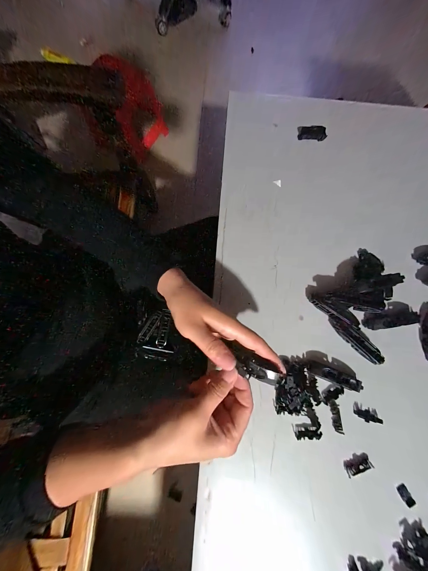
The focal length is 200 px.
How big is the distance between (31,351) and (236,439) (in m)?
0.367

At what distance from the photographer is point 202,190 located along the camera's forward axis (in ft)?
1.274

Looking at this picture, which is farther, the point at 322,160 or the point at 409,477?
the point at 322,160

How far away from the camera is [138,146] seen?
0.328 metres

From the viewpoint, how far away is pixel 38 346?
1.128ft

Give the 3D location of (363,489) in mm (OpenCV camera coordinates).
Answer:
(190, 259, 251)

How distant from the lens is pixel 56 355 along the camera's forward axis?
1.156 ft

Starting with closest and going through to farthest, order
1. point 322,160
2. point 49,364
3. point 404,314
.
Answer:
point 404,314
point 49,364
point 322,160

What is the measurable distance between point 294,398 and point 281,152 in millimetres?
436

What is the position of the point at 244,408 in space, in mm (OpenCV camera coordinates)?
(30, 121, 194)

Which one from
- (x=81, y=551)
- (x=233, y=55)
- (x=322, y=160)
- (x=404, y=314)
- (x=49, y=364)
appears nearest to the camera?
(x=233, y=55)

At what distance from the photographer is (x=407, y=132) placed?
32.1 cm

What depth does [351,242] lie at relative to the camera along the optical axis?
0.488 metres

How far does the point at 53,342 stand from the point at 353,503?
50.5 cm

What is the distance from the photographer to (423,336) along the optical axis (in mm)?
294

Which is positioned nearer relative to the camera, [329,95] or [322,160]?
[329,95]

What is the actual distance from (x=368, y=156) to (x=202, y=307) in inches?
16.64

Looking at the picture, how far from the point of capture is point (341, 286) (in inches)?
11.49

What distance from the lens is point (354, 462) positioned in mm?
258

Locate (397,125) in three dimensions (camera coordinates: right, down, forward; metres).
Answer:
(0.294, -0.257, 0.318)

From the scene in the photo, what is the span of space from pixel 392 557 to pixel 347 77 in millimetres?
625

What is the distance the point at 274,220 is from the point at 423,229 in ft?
0.990
